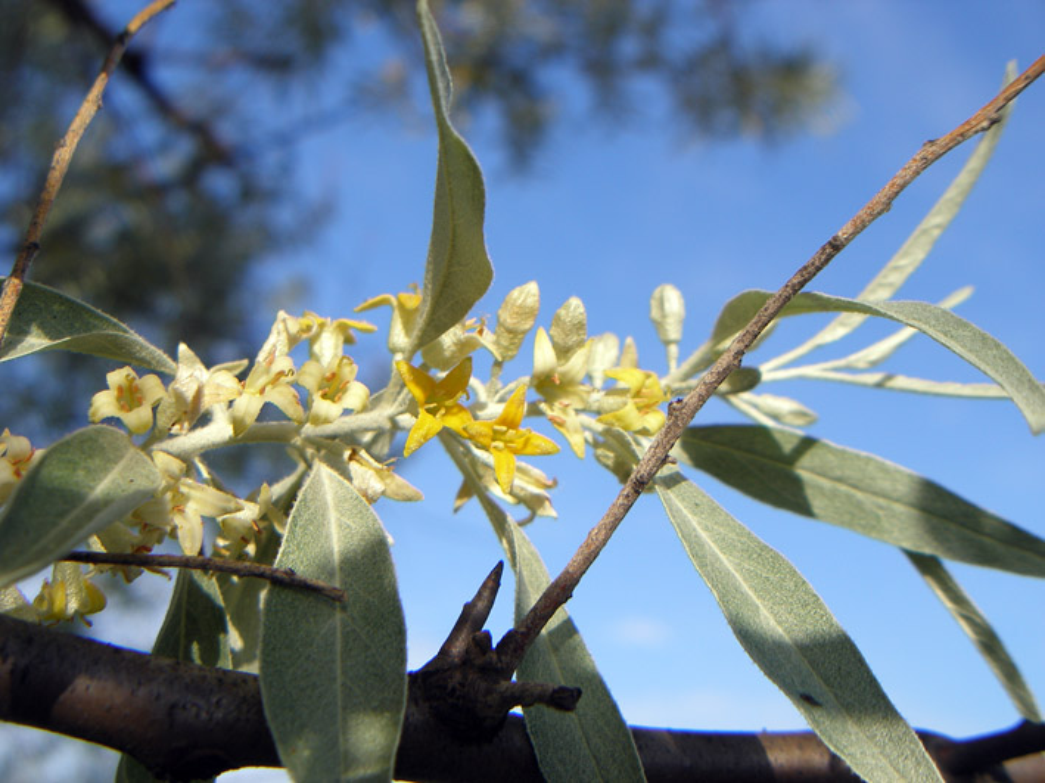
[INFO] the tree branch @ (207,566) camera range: 0.125 m
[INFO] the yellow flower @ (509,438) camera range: 0.139 m
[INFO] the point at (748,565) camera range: 0.146 m
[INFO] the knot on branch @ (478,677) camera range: 0.123 m
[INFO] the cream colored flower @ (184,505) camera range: 0.135 m
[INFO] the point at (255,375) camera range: 0.139 m
